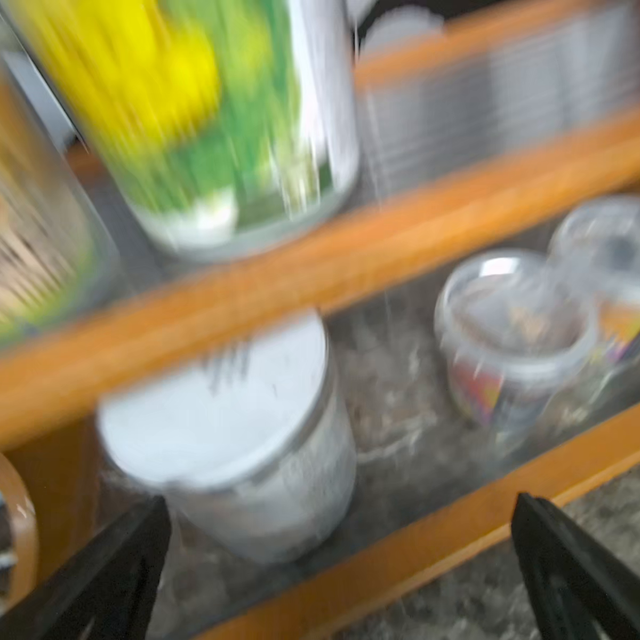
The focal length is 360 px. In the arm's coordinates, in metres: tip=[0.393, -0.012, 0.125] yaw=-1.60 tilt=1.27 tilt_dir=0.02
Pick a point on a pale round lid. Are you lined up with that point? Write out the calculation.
Pale round lid: at (195, 430)
Spot straight below the gripper: (374, 587)
Error right in the picture ≈ -0.043 m
Error up in the picture ≈ 0.021 m
Picture right, in the arm's axes = (cos(yaw), sin(yaw)) = (cos(-1.60), sin(-1.60)) = (-0.029, -1.000)
Picture up, in the arm's axes = (-sin(yaw), cos(yaw)) = (1.000, -0.029)
Move = error right × picture right + error up × picture up = -0.043 × (-0.029, -1.000) + 0.021 × (1.000, -0.029) = (0.022, 0.042) m
Goal = tip + move = (0.393, -0.012) + (0.022, 0.042) = (0.415, 0.030) m
Length of the move = √(0.022² + 0.042²) = 0.047 m
Lined up (within 0.02 m)? 0.047 ≥ 0.02, so no
